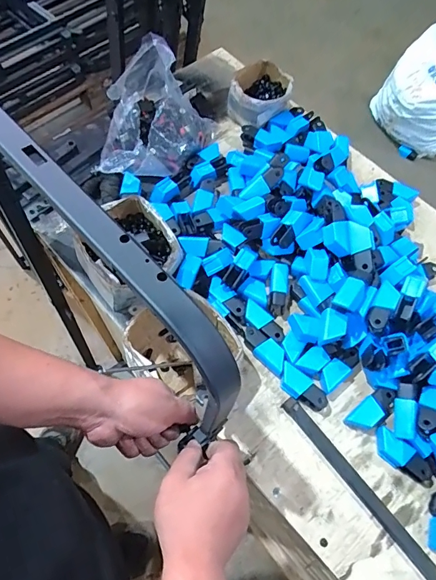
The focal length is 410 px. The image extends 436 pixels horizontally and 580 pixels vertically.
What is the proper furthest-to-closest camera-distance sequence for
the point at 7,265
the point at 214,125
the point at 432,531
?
the point at 7,265, the point at 214,125, the point at 432,531

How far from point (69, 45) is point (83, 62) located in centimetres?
7.8

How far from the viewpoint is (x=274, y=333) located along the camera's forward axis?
653 mm

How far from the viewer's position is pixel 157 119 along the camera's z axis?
735 mm

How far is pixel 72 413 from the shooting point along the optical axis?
0.40 meters

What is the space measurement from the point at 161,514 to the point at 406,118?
6.607 ft

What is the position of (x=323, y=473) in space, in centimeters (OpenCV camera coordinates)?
(15.0, 26.0, 57.7)

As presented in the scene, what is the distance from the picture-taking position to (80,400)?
397 millimetres

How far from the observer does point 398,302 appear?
60.8cm

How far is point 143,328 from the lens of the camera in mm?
644

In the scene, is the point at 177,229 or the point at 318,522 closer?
the point at 318,522

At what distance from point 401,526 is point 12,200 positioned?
2.451 feet

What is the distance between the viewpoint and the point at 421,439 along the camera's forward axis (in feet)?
1.90

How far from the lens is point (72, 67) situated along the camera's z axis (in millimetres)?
1674

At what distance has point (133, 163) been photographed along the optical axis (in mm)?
723

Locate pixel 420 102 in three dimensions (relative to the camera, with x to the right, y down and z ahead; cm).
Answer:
(89.9, -83.5, 181.4)

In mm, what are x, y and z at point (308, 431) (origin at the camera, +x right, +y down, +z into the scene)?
(134, 210, 604)

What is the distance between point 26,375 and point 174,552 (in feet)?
0.67

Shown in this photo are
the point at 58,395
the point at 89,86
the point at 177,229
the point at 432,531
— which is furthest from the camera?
the point at 89,86

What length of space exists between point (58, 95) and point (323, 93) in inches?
45.91

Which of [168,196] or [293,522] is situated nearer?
[293,522]

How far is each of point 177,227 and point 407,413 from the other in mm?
472

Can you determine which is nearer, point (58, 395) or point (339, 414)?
point (58, 395)
